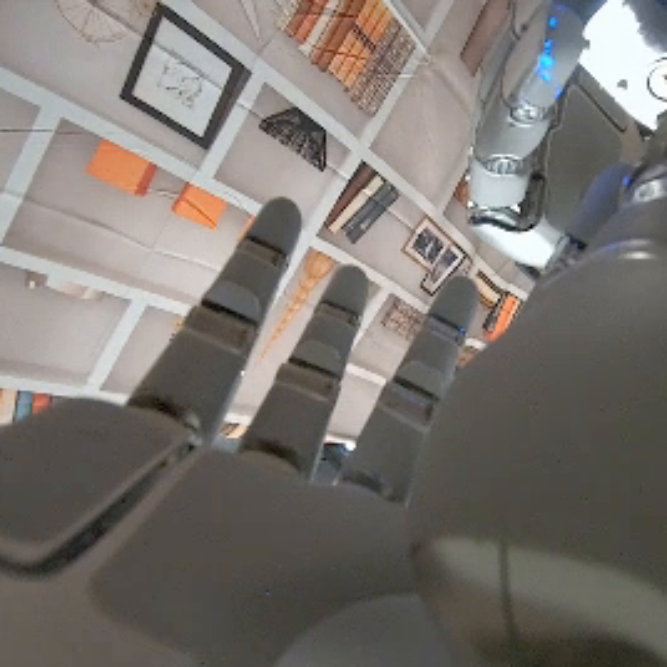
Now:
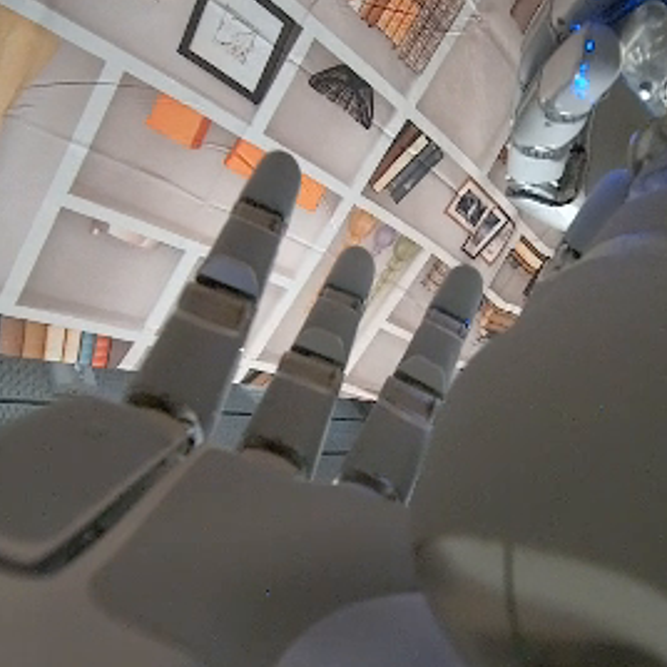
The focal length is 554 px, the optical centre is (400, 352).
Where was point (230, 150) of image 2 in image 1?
[177, 196]
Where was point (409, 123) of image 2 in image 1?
[363, 164]
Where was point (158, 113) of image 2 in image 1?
[99, 160]
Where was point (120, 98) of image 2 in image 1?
[57, 145]
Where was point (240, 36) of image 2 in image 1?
[186, 80]
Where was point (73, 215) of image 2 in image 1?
[6, 268]
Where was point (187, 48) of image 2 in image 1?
[130, 93]
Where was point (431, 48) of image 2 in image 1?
[384, 90]
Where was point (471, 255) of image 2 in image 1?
[430, 291]
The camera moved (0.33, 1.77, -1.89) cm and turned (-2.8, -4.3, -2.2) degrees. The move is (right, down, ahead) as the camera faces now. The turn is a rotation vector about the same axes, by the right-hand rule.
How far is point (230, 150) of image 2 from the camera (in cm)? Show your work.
Same point in image 1: (177, 196)
Lens distortion: small, but non-square pixels can throw off triangulation
Depth by eye ≈ 69.0 cm
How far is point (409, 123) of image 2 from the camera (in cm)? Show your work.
Same point in image 1: (363, 164)
Lens distortion: small, but non-square pixels can throw off triangulation
Depth by eye ≈ 80.9 cm
